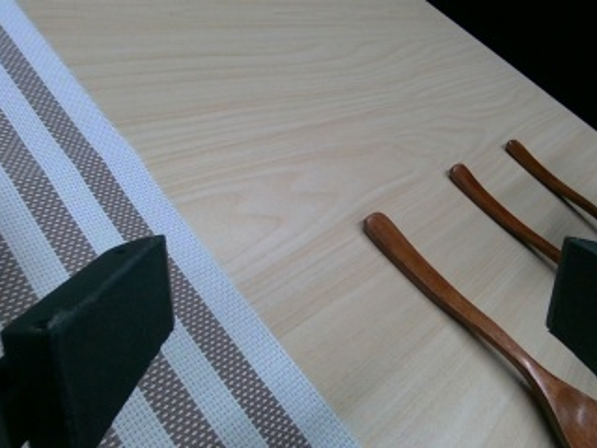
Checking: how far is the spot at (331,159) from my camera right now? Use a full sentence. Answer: Looking through the camera, the spot at (331,159) is about 24.4 centimeters away.
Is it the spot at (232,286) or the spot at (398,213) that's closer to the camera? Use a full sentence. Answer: From the camera's viewpoint, the closer of the spot at (232,286) and the spot at (398,213) is the spot at (232,286).
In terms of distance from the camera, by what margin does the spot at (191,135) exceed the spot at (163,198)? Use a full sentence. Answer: Taking the spot at (163,198) as the reference, the spot at (191,135) is farther away by 3.2 centimeters.
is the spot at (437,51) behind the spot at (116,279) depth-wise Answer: Yes
